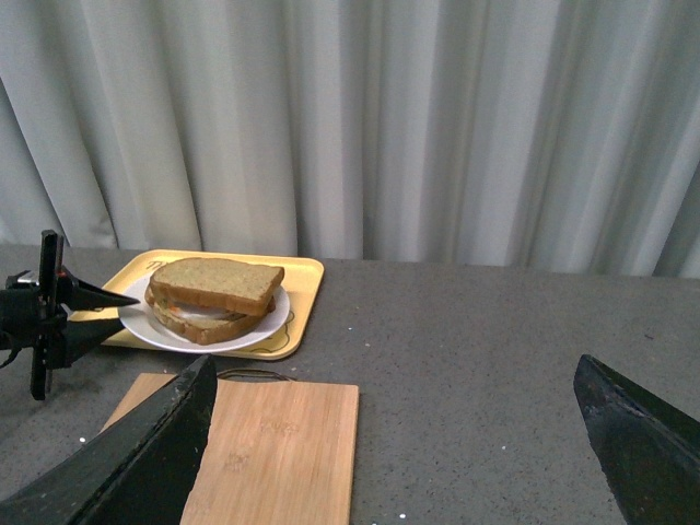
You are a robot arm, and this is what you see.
**What's the vertical misalignment between the gripper heading and the cutting board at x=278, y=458, seen in the wrist cam? No need to be exact. Don't use digits.**
Two hundred fifty-nine millimetres down

**How far is the cutting board in front of your fingers, counting only the gripper's forward direction? No need to be exact. Don't use digits.**
One hundred sixty-four millimetres

**Please report the left/right offset of the cutting board from the gripper. No need to be exact. Don't use digits.**
Seventy millimetres to the left

